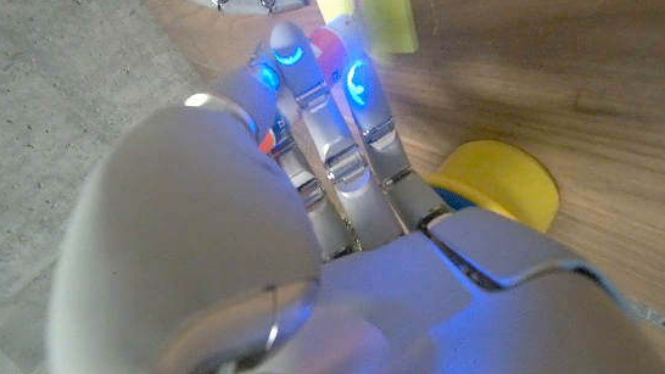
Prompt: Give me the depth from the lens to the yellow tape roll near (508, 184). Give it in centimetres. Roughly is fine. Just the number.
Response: 14

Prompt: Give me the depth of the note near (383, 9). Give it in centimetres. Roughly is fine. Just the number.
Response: 15

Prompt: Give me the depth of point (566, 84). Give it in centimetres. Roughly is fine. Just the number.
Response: 11

